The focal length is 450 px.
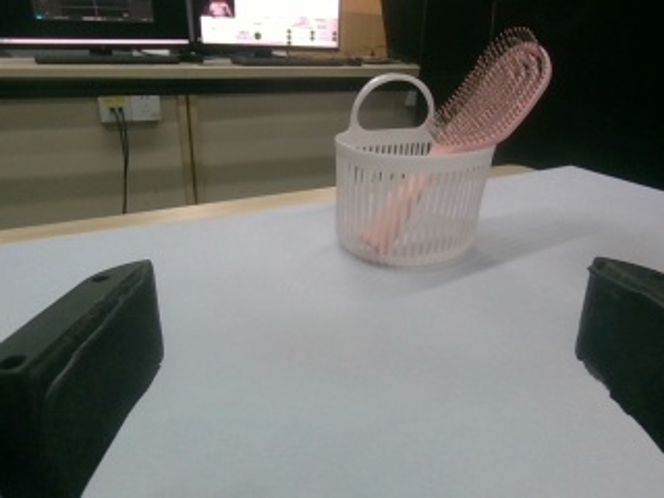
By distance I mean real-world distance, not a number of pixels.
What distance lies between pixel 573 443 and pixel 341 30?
1987 millimetres

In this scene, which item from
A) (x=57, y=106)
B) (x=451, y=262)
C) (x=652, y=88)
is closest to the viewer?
(x=451, y=262)

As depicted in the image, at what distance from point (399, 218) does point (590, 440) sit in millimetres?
185

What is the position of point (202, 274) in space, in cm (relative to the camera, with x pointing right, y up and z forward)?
(-9.8, -2.0, 34.0)

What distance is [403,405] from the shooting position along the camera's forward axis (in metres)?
0.229

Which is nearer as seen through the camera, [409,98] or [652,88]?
[652,88]

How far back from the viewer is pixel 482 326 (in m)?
0.295

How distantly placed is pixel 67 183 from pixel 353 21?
56.01 inches

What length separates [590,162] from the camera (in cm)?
118.0

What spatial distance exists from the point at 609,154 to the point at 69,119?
4.732 ft

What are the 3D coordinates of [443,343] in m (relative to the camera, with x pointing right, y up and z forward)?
(0.068, -0.058, 0.278)

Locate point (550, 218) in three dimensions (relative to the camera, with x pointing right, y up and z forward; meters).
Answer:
(0.234, 0.032, 0.483)

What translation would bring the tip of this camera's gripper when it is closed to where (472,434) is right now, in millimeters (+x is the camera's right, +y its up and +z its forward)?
(59, -81, 100)

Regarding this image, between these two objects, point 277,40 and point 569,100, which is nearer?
point 569,100

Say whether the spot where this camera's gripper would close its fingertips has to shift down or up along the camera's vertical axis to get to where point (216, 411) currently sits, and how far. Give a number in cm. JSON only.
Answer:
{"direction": "down", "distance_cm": 7.2}

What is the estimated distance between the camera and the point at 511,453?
0.205 meters

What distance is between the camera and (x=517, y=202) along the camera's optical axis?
1.718ft

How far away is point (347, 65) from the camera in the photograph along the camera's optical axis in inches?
63.49

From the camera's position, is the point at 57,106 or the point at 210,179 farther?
the point at 210,179

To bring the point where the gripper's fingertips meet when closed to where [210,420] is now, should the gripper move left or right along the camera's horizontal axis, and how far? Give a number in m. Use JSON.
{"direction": "left", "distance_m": 0.066}

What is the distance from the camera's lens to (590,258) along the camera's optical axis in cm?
40.0

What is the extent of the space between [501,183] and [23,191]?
1.301m

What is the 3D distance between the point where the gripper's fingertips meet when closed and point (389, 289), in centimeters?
22.4

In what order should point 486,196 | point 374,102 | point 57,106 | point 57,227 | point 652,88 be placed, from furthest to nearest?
1. point 374,102
2. point 57,106
3. point 652,88
4. point 486,196
5. point 57,227

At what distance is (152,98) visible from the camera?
4.331 ft

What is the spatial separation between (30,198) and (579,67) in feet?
5.123

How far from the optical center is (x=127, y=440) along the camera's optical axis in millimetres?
201
